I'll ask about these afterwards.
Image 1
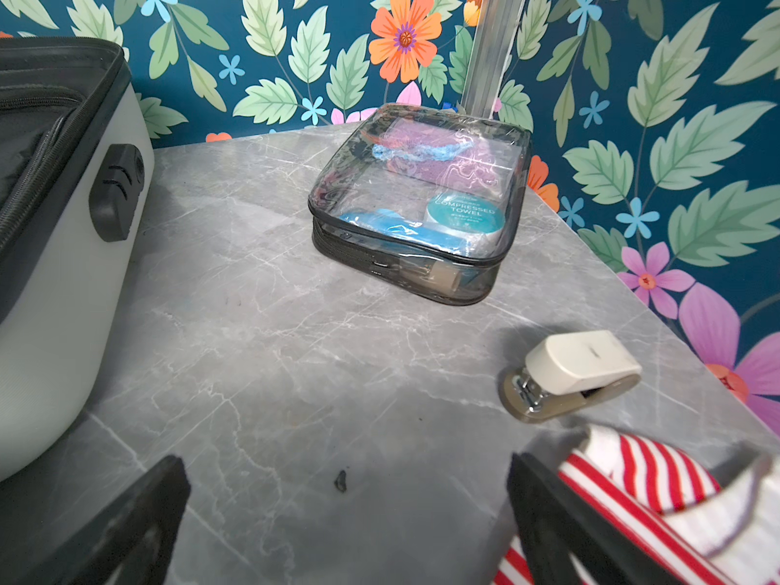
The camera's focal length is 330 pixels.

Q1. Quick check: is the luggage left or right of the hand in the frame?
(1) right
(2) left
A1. (2)

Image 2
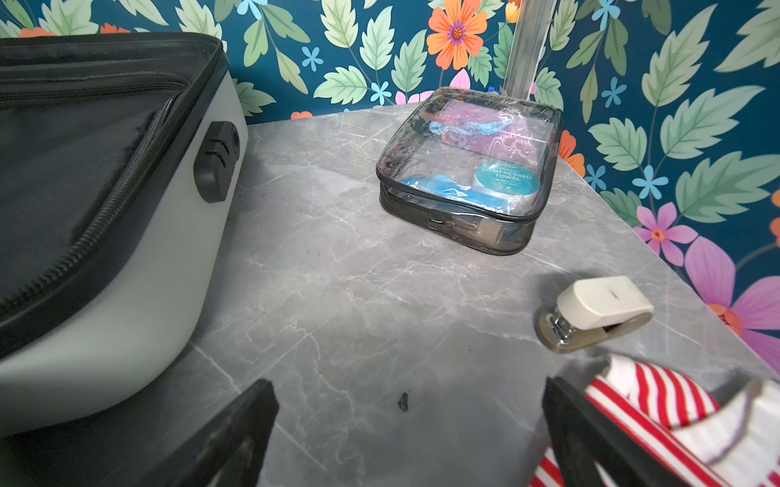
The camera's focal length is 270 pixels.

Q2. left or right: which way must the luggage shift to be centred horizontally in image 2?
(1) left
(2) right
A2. (2)

